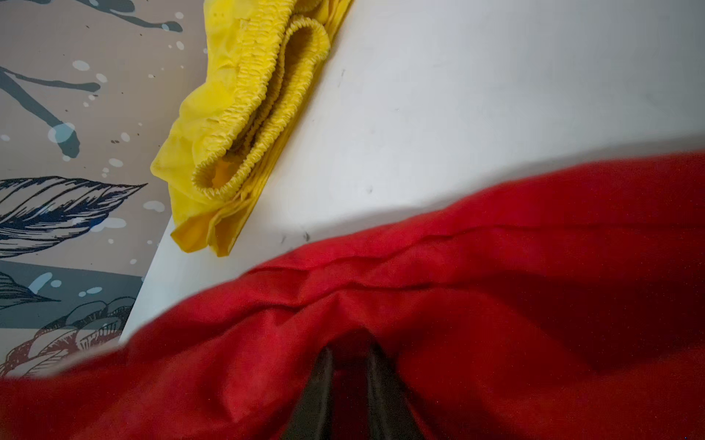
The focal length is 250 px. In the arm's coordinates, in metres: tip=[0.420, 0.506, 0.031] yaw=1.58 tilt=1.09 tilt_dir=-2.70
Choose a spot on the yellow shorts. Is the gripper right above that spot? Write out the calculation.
Yellow shorts: at (244, 114)
Going straight down, the gripper lands at: (348, 357)
Offset right in the picture ≈ -0.069 m
Offset up in the picture ≈ 0.143 m
Picture right, in the arm's axes = (cos(yaw), sin(yaw)) = (cos(1.58), sin(1.58)) = (-0.009, 1.000)
Picture up, in the arm's axes = (-sin(yaw), cos(yaw)) = (-1.000, -0.009)
Move = offset right × picture right + offset up × picture up = -0.069 × (-0.009, 1.000) + 0.143 × (-1.000, -0.009) = (-0.142, -0.070) m
Goal = tip + move = (0.420, 0.506) + (-0.142, -0.070) = (0.278, 0.436) m
Distance to move = √((-0.142)² + (-0.070)²) = 0.158 m
Lined up (within 0.02 m)? 0.158 ≥ 0.02, so no
